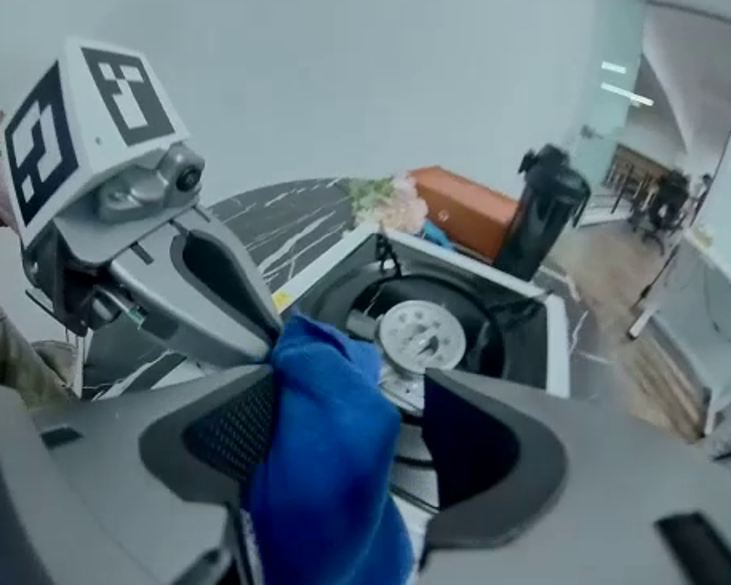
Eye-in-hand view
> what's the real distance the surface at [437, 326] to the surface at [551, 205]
24.0 cm.
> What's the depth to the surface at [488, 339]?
19.7 cm.
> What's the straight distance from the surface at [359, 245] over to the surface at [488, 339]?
16.3 cm.
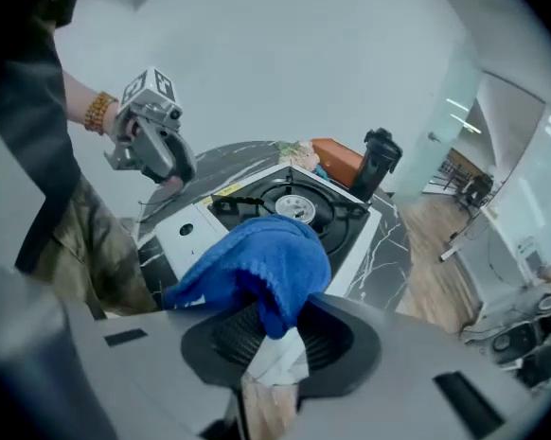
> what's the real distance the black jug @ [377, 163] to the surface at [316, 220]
24.4 cm.
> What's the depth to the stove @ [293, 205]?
24.9 cm.
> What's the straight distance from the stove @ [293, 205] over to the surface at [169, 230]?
20.4 cm.
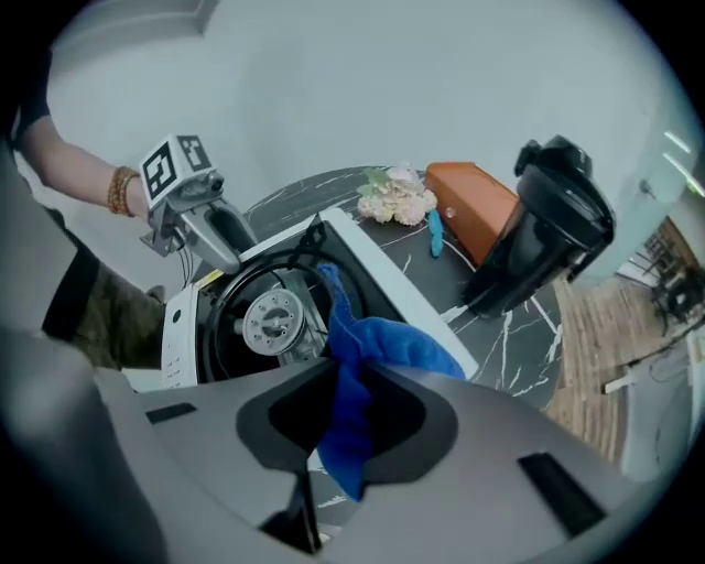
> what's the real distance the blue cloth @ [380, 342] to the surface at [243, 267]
19.6 cm.
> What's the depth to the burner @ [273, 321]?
15.5 cm.
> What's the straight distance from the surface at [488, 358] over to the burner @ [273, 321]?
26.4 cm.
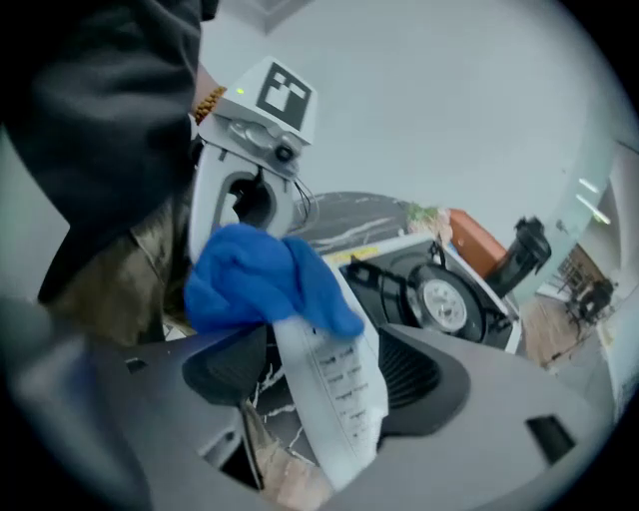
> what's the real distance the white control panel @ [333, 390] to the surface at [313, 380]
1.8 cm.
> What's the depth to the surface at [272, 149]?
12.6 cm.
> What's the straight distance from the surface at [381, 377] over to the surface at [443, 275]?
17.8 cm.
